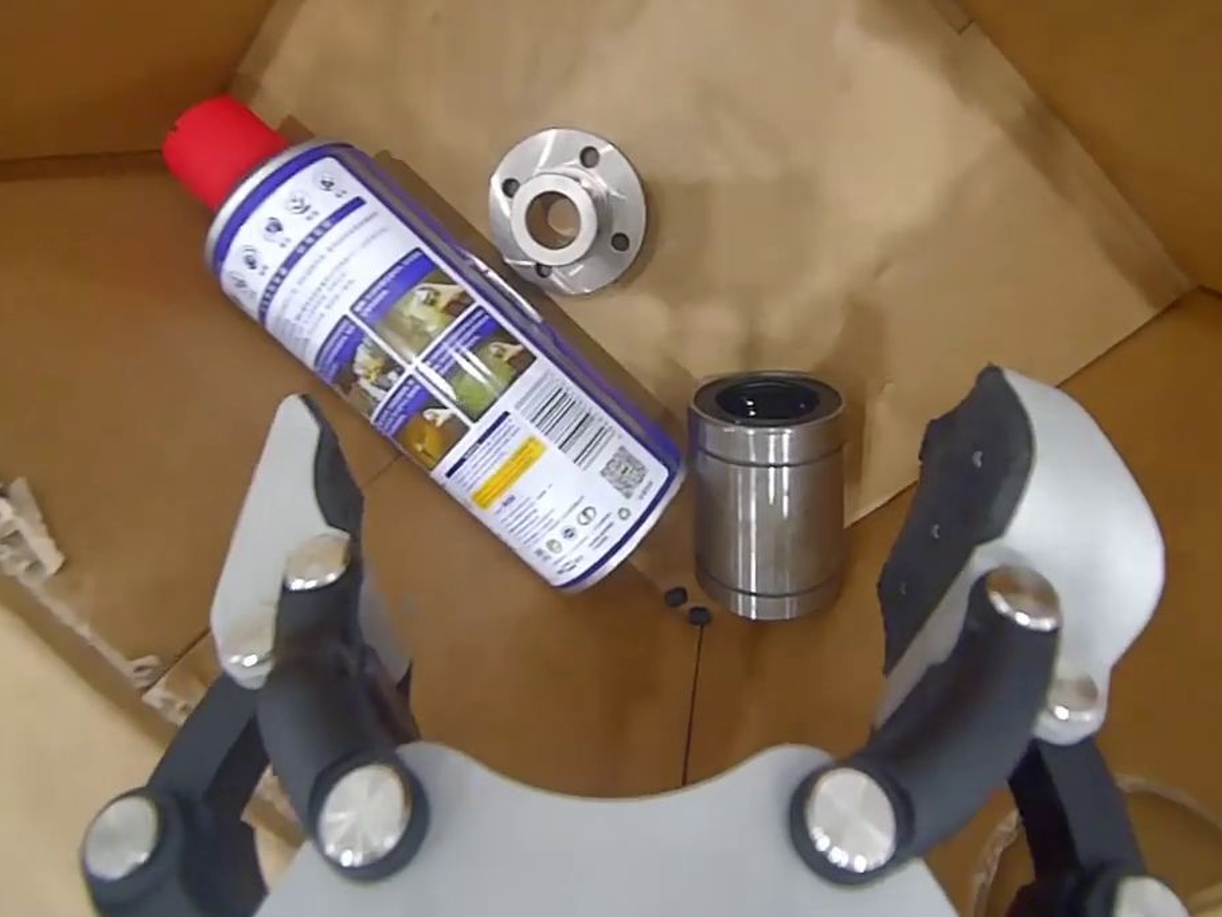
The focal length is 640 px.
<question>Pushing the spray can near (x=316, y=244) from its right side in the image, would it travel toward the edge or the middle of the photo?</question>
<answer>the edge</answer>
<question>Does moving the cardboard box near (x=949, y=71) to the image centre require decreasing its x-coordinate?</question>
<answer>yes</answer>
